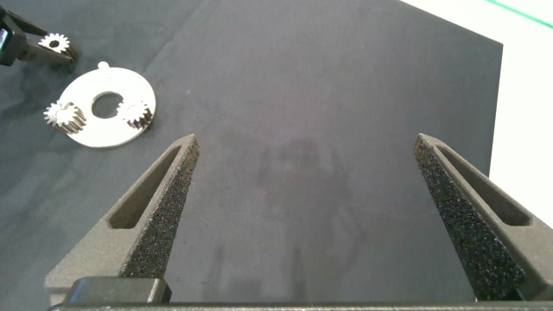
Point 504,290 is 34.0cm above the table.
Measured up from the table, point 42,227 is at 0.0cm.
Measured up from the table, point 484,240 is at 33.8cm.
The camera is 41.4cm above the table.
